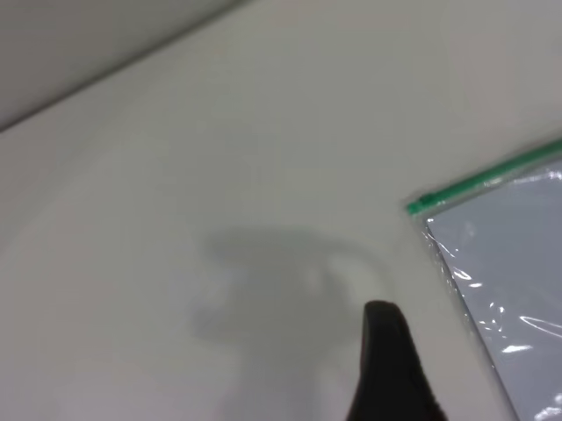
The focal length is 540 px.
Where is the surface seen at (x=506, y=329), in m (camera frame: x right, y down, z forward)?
(0.189, 0.097, 0.468)

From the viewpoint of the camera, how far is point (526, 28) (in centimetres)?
48.0

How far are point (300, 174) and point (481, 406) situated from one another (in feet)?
0.83

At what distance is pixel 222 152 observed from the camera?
0.49 meters

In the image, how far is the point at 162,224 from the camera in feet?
1.59

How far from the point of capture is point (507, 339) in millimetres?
468

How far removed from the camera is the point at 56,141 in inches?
19.48

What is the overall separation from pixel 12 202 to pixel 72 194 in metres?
0.05

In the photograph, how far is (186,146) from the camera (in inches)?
19.27

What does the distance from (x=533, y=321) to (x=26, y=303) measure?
0.44 meters

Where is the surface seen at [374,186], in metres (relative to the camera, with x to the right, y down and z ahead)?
(0.078, -0.027, 0.481)

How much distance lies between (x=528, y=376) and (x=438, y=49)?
0.973ft

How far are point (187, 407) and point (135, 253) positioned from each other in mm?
143

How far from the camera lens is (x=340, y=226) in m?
0.48

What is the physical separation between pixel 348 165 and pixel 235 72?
0.13 metres

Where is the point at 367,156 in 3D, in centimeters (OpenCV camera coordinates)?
(7.2, -5.4, 48.3)

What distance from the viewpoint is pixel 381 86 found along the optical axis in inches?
19.11

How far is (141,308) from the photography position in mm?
481
